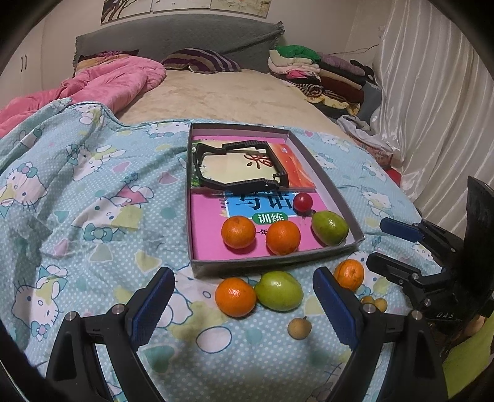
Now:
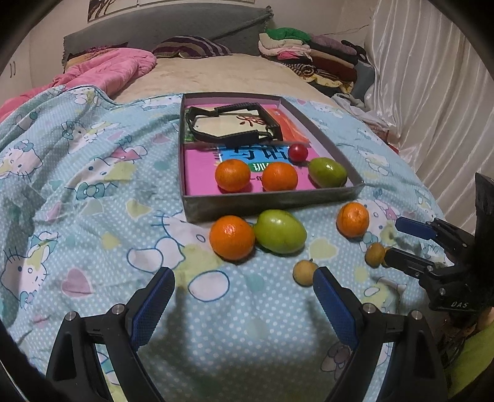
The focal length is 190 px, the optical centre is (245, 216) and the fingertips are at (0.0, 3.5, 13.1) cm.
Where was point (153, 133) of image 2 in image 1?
[160, 171]
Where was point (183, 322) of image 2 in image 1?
[192, 370]
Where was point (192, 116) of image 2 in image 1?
[200, 154]
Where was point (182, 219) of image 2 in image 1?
[189, 276]
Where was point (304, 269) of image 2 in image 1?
[298, 327]
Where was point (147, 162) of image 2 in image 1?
[153, 207]
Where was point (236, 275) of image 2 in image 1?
[238, 330]
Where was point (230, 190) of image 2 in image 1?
[235, 248]
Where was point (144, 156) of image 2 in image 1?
[151, 200]
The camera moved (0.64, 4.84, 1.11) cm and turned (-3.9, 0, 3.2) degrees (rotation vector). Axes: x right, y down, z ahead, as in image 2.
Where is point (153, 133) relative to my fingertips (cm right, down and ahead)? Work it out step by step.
Same point in image 1: (160, 171)
Lens distortion: too large to triangulate
Estimated depth ≈ 25.2 cm
Right of the camera ≈ -14.3 cm
Down from the camera ≈ -13.0 cm
From the fingertips = (right, down, depth) - fingertips = (-14.3, -13.0, 25.2) - (0.0, 3.5, 13.1) = (-14.3, -16.5, 12.1) cm
Between the fingers? no
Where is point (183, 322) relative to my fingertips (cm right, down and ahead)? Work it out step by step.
Same point in image 1: (192, 370)
Lens distortion: too large to triangulate
Estimated depth ≈ 11.5 cm
Right of the camera ≈ -4.4 cm
Down from the camera ≈ 7.5 cm
From the fingertips = (right, down, depth) - fingertips = (-4.4, 7.5, 11.5) - (0.0, 3.5, 13.1) = (-4.4, 4.0, -1.6) cm
Between the fingers? no
